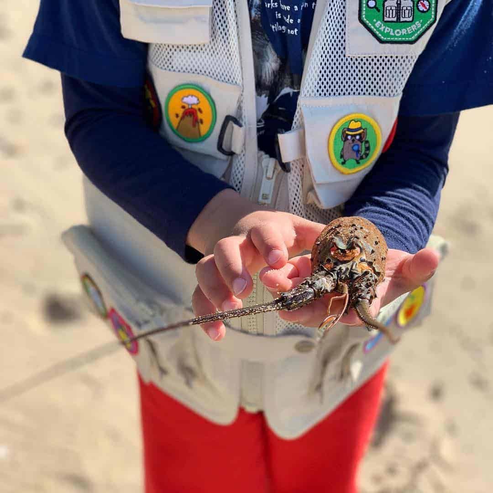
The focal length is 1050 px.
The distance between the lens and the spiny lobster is 80.5 centimeters.
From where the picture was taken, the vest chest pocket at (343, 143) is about 90.4 centimeters away.
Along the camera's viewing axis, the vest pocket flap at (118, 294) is 99.4 centimeters out.
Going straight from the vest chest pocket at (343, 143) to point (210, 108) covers 11.9 centimeters.
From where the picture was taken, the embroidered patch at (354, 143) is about 90.8 centimeters away.
